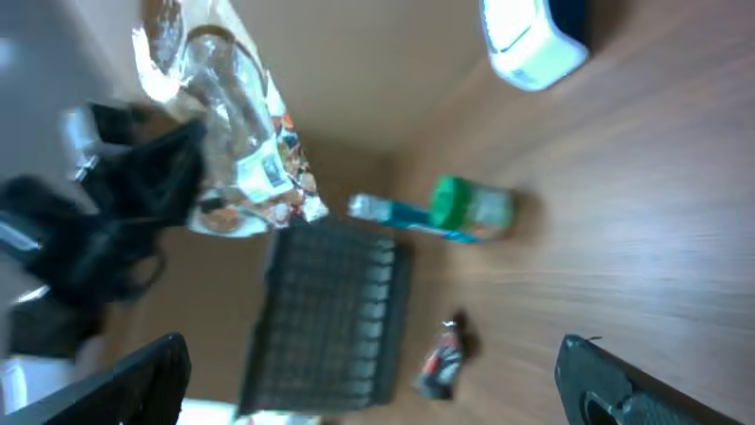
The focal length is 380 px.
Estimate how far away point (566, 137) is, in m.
0.393
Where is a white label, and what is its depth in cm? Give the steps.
Location: (263, 176)
Edges: (254, 154), (270, 197)
Apparent size = √((270 − 254)² + (197 − 154)²) = 46 px
Real size ≈ 3.6 cm
Depth = focal length × real size / apparent size = 380 × 3.6 / 46 = 29.7 cm
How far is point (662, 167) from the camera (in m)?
0.279
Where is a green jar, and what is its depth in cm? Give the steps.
Location: (473, 207)
Edges: (433, 197), (513, 220)
Apparent size = √((513 − 433)² + (220 − 197)²) = 83 px
Real size ≈ 9.8 cm
Depth = focal length × real size / apparent size = 380 × 9.8 / 83 = 44.9 cm
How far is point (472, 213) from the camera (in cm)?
44.5
